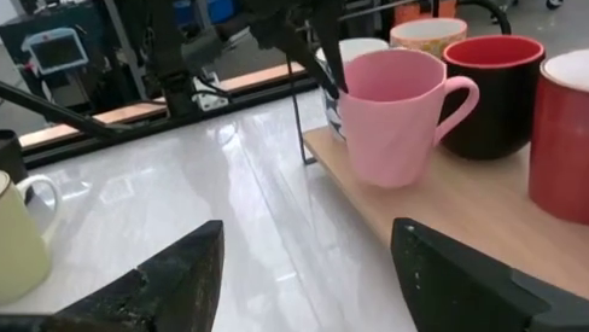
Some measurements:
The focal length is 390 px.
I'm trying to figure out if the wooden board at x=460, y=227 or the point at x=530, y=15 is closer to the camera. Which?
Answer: Pretty sure it's the wooden board at x=460, y=227.
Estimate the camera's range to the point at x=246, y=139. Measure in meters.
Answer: Roughly 0.623 m from the viewpoint.
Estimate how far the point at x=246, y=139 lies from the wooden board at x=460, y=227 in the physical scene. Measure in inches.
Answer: About 14.5 in.
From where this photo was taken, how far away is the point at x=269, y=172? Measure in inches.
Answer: That's 21.2 in.
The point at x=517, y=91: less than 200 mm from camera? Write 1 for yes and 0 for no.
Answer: 0
